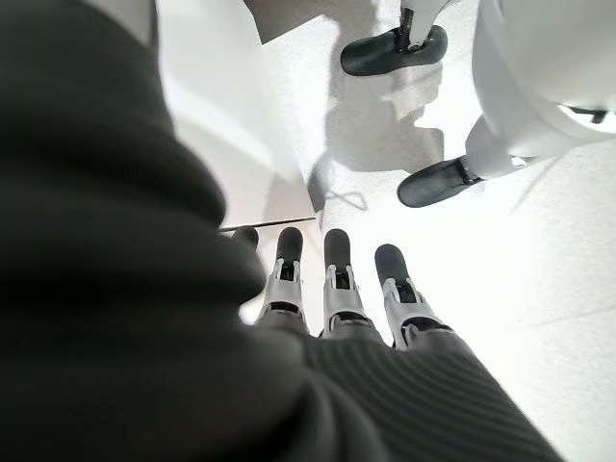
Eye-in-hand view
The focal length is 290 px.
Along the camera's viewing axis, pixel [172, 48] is 25.3 cm out.
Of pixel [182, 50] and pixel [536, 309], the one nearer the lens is pixel [182, 50].
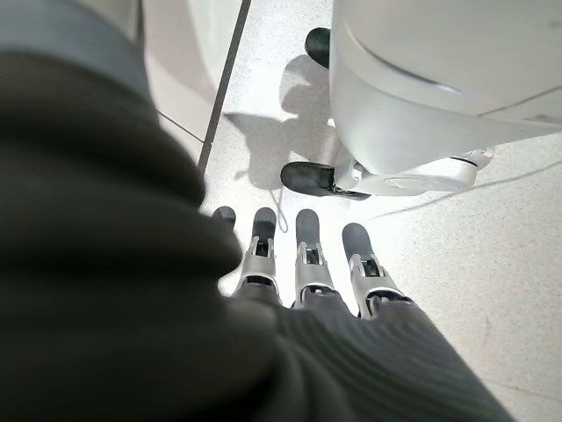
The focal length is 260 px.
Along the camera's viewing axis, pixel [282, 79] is 52.7 cm out.
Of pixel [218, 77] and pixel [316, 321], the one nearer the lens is pixel [316, 321].
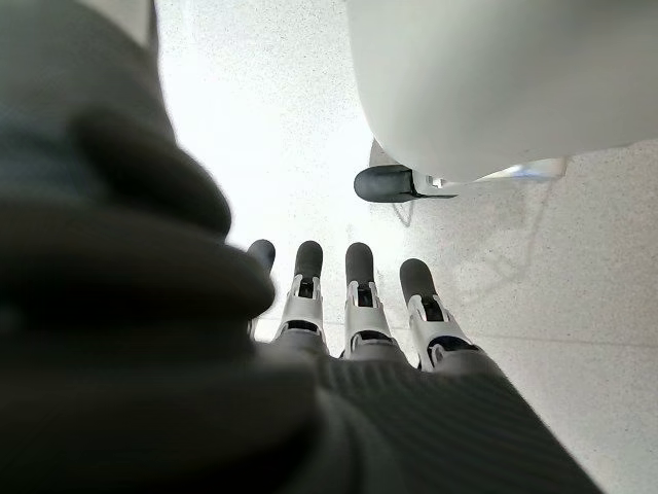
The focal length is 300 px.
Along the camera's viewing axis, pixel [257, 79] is 58.7 cm out.
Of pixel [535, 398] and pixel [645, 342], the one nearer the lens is pixel [645, 342].
